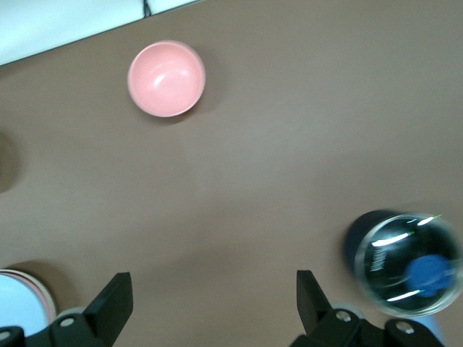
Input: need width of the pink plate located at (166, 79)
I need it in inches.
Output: roughly 5.5 inches
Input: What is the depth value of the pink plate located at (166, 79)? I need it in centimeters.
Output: roughly 54.5 centimeters
